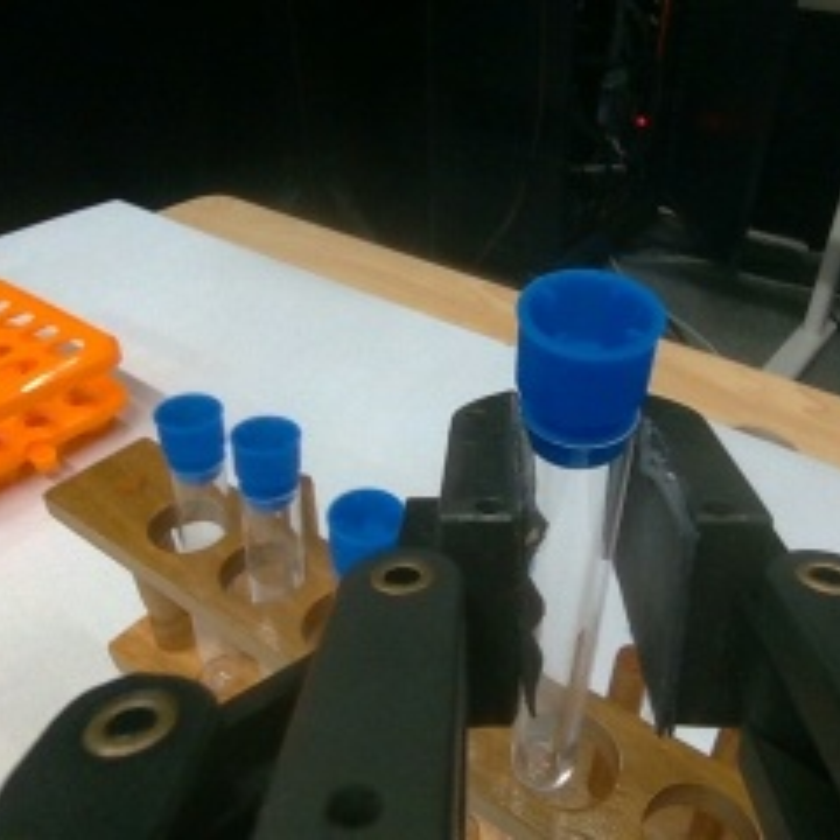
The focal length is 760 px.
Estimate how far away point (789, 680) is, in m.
0.063
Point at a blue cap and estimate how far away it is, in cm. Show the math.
Pixel: (593, 316)
Opposite edges: (591, 271), (591, 463)
Apparent size = 463 - 271 = 192 px
Physical size ≈ 1.9 cm
Distance from the camera = focal length · physical size / apparent size = 760 · 1.9 / 192 = 7.5 cm
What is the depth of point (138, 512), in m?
0.214
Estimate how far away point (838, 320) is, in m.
1.779
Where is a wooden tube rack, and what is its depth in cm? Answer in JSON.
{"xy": [649, 792], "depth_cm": 15.3}
